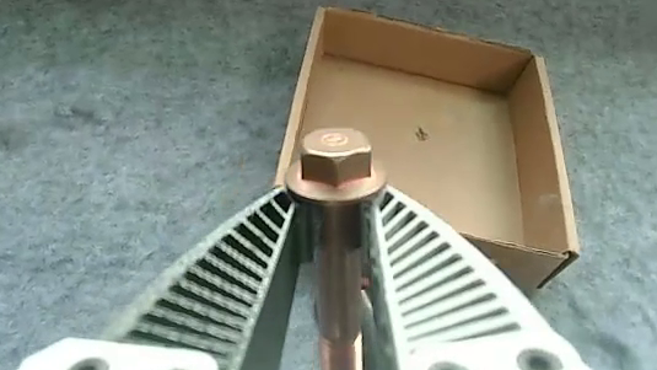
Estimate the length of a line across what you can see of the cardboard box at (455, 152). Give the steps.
True size ≈ 15.6 cm
Opposite edges: (290, 111), (567, 180)
Apparent size = sqrt((567 - 290)^2 + (180 - 111)^2) = 285 px
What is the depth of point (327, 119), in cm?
35.4
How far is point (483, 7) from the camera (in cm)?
48.3
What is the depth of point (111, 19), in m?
0.390
